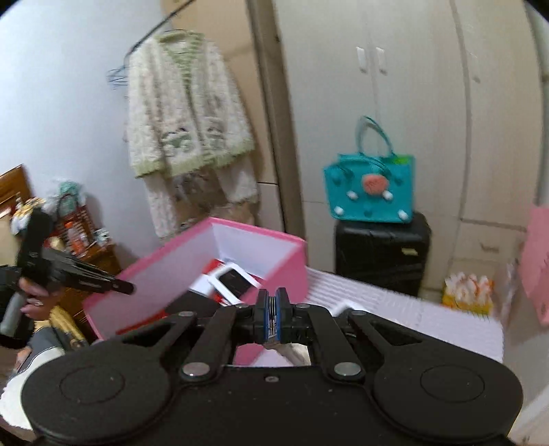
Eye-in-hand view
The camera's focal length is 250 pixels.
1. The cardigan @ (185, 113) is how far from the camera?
The camera is 94.8 centimeters from the cardigan @ (185, 113).
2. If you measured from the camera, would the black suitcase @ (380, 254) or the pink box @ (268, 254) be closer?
That would be the pink box.
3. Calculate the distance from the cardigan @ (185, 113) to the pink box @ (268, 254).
Looks like 83.5 centimeters.
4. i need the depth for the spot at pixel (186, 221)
Maybe 139.7 centimeters.
